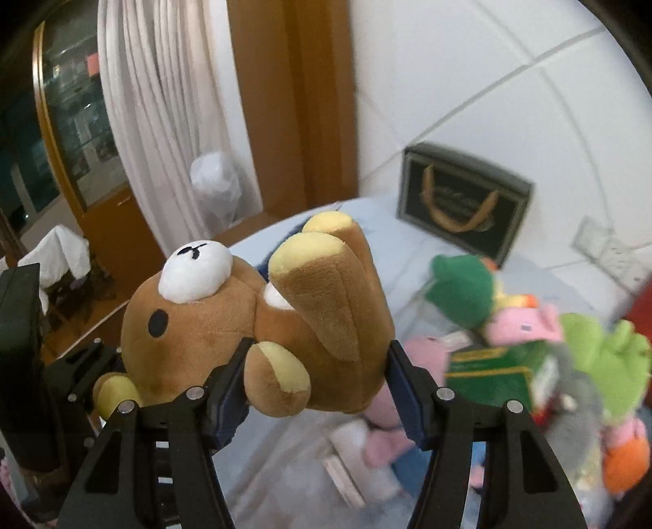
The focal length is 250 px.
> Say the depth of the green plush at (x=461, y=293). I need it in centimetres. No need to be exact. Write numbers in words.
twenty-nine centimetres
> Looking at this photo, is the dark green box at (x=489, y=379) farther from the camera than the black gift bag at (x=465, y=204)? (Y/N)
N
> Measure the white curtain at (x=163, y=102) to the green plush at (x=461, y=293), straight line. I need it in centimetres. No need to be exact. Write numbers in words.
one hundred thirty-seven centimetres
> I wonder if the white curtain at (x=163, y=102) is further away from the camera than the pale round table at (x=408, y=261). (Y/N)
Y
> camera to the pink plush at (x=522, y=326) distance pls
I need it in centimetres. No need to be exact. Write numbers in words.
twenty-one centimetres
